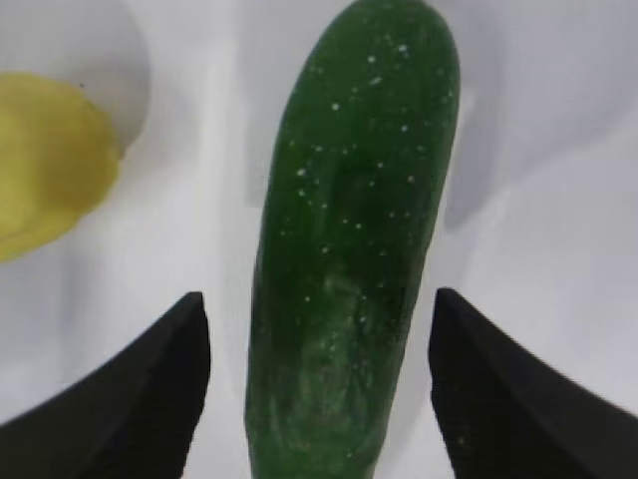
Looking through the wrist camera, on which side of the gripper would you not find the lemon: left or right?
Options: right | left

right

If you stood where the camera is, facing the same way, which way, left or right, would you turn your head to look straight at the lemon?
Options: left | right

left

